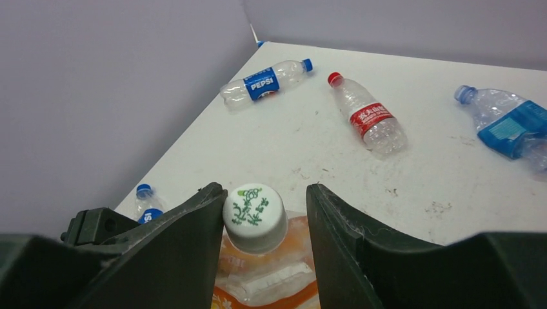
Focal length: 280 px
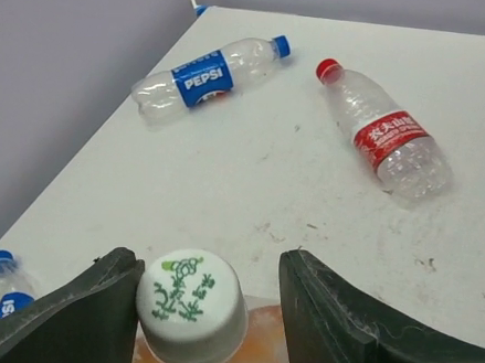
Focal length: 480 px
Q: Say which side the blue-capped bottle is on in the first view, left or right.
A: left
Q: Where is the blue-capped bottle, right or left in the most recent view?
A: left
